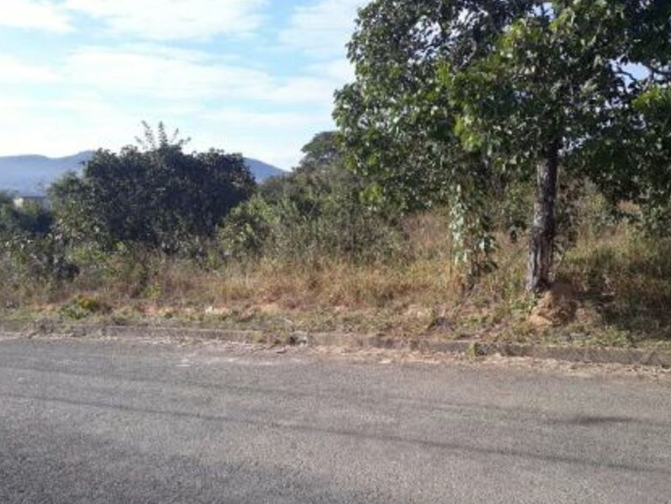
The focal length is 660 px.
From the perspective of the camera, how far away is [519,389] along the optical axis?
519 centimetres

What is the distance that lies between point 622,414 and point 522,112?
2.64 m

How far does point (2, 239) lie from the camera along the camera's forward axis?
1299cm

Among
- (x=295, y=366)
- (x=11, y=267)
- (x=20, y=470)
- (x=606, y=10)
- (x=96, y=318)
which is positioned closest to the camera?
(x=20, y=470)

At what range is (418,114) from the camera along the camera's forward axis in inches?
246

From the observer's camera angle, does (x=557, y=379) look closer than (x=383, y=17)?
Yes

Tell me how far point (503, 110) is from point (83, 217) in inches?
444

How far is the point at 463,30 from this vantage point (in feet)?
23.3

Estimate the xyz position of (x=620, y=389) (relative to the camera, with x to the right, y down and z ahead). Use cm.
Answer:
(223, 108, 509)

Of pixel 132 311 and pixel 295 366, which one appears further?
pixel 132 311

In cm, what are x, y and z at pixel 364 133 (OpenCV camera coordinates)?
(32, -131, 727)

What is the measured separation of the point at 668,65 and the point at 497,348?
9.67ft

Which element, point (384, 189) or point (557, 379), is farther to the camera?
point (384, 189)

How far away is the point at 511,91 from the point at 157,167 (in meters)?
11.0

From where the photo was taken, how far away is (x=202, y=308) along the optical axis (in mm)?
9034

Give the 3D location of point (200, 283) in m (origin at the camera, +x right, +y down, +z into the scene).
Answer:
(-2.05, 0.48, 9.99)

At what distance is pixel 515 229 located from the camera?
25.5ft

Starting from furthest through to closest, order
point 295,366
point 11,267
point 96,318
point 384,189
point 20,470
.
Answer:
1. point 11,267
2. point 96,318
3. point 384,189
4. point 295,366
5. point 20,470

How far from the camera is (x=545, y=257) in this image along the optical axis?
712cm

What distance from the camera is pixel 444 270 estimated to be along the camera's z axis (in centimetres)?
825

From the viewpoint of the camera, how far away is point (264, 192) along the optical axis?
16.2 metres

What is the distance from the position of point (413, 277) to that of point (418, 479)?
4880 mm

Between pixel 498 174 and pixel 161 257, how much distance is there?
6278 mm
